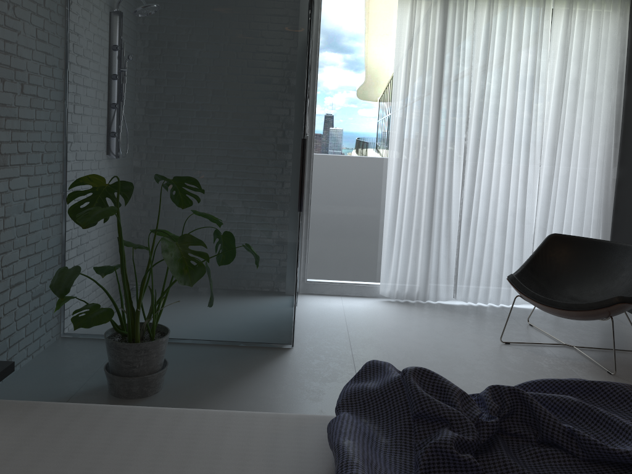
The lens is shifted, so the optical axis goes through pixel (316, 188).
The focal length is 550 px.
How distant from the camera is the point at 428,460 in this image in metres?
1.19

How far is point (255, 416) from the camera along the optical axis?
1597mm

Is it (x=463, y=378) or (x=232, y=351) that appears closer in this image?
(x=463, y=378)

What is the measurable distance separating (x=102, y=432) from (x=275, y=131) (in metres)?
2.03

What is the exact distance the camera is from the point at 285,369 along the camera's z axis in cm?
299

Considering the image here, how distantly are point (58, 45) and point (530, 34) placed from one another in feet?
11.2

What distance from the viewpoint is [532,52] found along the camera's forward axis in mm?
4294

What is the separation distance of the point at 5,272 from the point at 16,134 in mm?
676

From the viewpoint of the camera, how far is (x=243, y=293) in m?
3.28

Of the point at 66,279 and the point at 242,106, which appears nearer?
the point at 66,279

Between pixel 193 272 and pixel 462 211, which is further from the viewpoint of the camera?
pixel 462 211

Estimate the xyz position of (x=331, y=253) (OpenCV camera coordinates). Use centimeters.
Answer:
(13, 54, 454)

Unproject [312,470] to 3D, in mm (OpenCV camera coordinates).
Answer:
(-8, 699, 1351)

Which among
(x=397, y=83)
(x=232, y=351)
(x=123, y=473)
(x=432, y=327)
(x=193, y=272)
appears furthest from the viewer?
(x=397, y=83)

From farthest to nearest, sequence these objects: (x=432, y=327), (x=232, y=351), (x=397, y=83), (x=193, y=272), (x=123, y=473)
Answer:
(x=397, y=83)
(x=432, y=327)
(x=232, y=351)
(x=193, y=272)
(x=123, y=473)

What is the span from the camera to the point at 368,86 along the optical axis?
443 centimetres

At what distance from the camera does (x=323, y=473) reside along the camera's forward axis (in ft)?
4.40

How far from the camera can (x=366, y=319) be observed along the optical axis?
155 inches

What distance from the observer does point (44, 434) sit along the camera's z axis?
4.74ft

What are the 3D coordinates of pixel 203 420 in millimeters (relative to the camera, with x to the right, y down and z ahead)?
(-321, 665, 1561)

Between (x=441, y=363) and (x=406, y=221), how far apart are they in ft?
4.70

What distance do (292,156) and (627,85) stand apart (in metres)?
2.88

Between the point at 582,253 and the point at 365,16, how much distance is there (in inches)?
95.5
